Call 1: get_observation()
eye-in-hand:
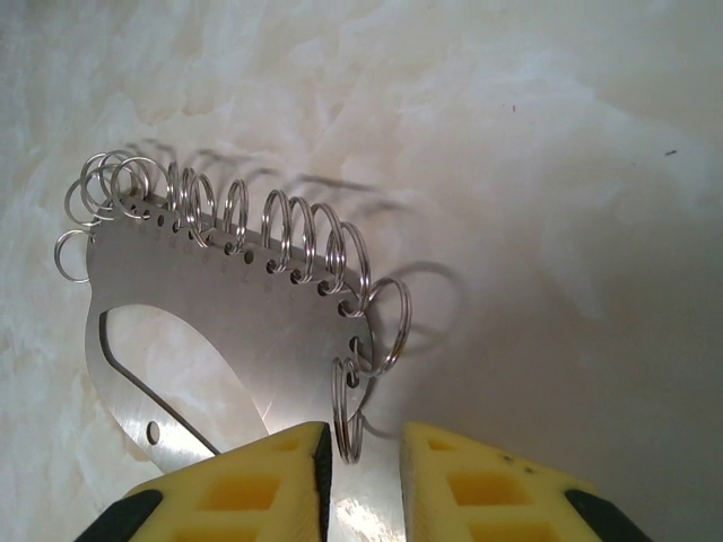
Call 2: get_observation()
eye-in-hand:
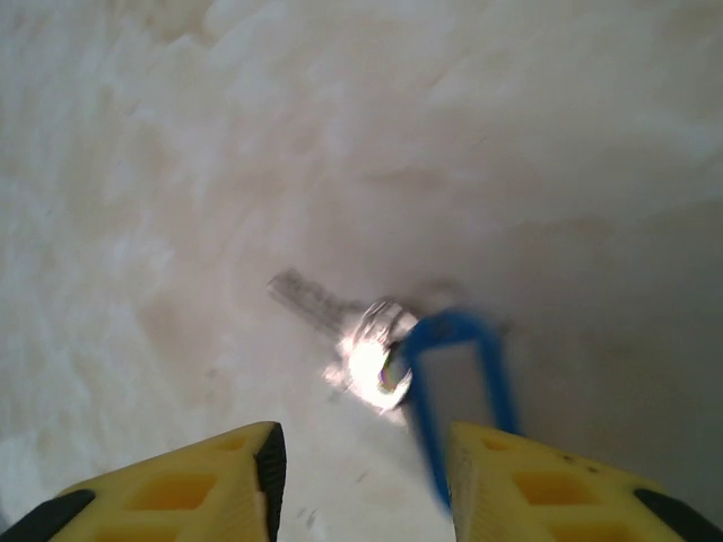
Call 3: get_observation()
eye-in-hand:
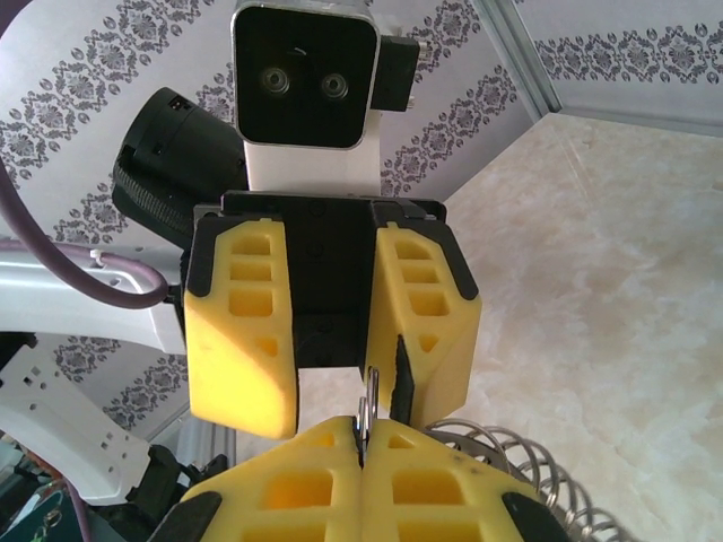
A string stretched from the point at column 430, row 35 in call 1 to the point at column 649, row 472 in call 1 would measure 10.4 centimetres.
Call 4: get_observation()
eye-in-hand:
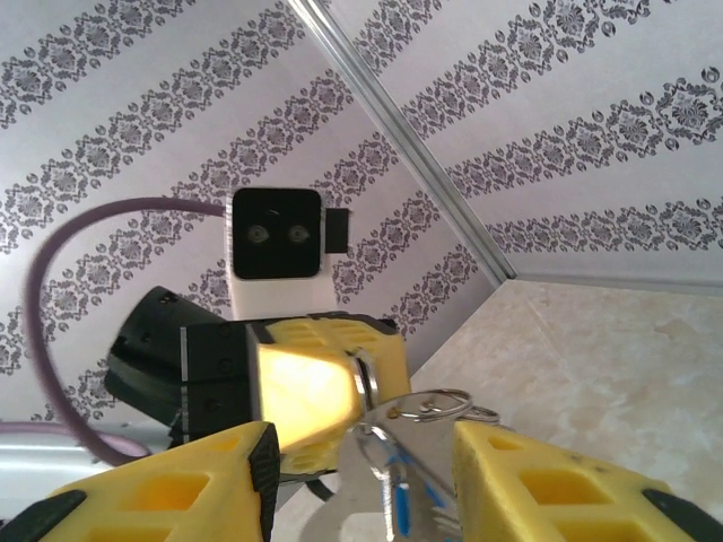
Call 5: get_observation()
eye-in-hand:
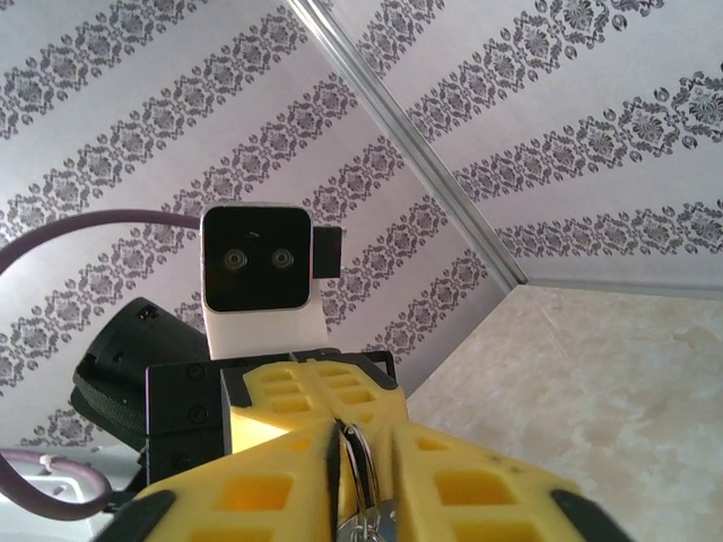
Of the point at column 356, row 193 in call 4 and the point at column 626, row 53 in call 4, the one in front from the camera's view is the point at column 626, row 53 in call 4.
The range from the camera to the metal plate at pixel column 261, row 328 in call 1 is 12.9 centimetres.
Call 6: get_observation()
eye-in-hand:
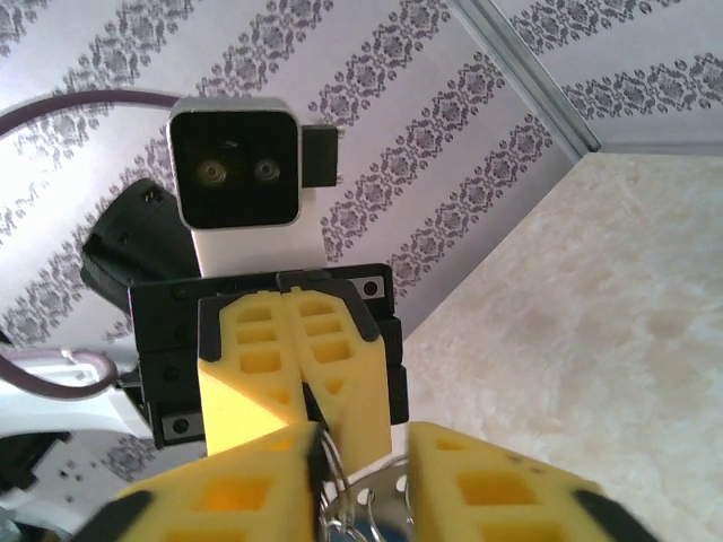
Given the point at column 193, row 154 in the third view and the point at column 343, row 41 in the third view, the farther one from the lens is the point at column 193, row 154 in the third view.
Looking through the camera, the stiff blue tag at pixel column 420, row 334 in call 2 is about 10.6 centimetres away.
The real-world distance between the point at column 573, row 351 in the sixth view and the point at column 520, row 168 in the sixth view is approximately 40.1 centimetres.
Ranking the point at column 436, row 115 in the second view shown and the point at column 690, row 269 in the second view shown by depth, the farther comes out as the point at column 436, row 115 in the second view shown.
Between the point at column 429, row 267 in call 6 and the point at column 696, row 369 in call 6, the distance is 46.5 centimetres.
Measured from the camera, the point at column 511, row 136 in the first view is 9.5 centimetres away.
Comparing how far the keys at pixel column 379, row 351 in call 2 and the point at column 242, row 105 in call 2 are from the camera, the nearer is the keys at pixel column 379, row 351 in call 2.
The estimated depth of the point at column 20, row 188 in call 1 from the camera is 25.5 centimetres.
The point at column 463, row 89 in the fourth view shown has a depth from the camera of 63.7 centimetres.
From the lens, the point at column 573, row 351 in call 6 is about 46.4 centimetres away.
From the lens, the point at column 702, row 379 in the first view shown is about 7.2 centimetres away.
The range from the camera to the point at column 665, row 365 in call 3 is 34.9 centimetres.
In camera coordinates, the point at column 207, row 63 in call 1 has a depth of 16.2 centimetres.
